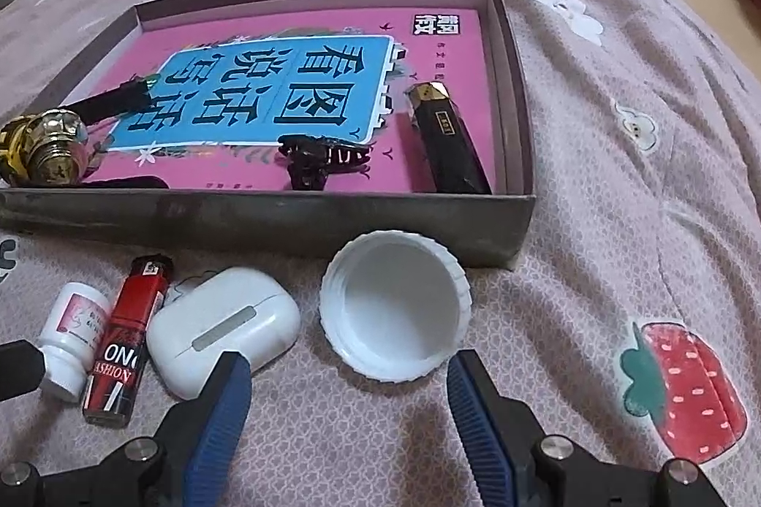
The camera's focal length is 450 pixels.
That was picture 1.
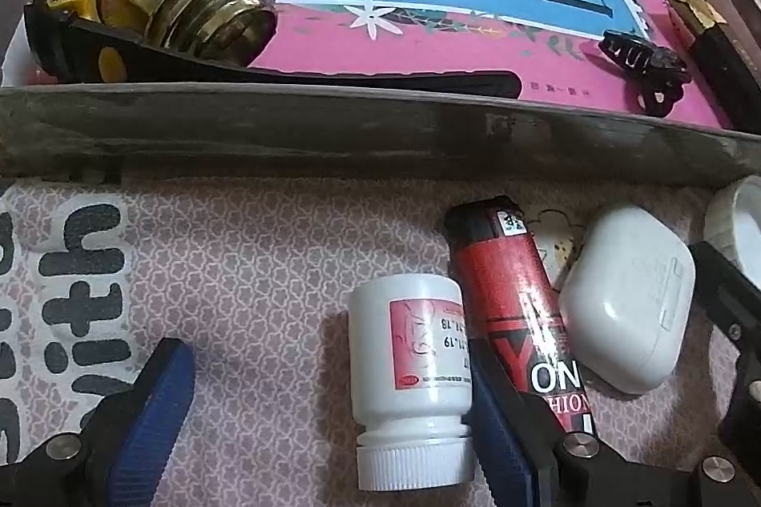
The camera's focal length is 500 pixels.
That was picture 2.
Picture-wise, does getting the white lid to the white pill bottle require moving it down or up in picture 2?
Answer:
up
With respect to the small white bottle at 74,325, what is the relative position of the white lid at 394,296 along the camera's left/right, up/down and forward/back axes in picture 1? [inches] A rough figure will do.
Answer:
right: 5, then up: 1, then back: 0
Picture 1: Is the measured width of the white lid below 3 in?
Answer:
yes
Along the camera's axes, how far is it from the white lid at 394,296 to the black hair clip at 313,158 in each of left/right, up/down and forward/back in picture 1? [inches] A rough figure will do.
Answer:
left: 1, then up: 2, then forward: 1
